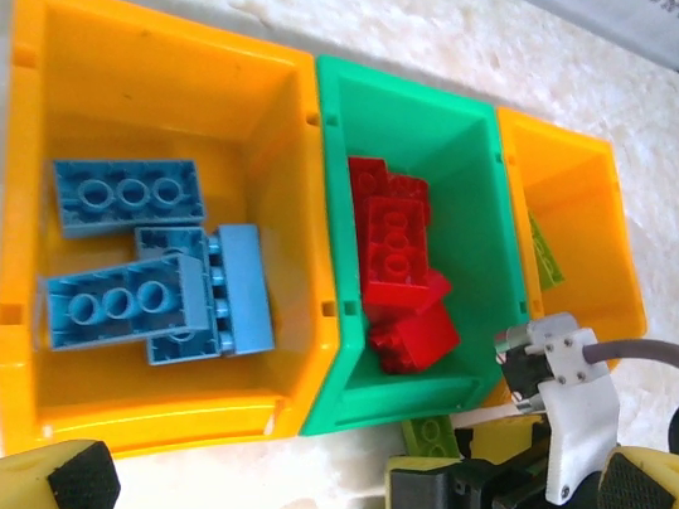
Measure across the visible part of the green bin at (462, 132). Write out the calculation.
Actual size ≈ 18.2 cm
Edges: (413, 417), (426, 86)
Apparent size = √((426 - 413)² + (417 - 86)²) = 331 px
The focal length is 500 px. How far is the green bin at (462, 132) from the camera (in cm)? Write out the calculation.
Depth = focal length · actual size / apparent size = 500 · 18.2 / 331 = 27.5 cm
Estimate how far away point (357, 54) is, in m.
0.35
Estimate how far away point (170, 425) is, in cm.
20.6
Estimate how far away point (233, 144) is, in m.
0.29
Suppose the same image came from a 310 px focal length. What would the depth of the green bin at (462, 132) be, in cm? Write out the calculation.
Depth = focal length · actual size / apparent size = 310 · 18.2 / 331 = 17.0 cm
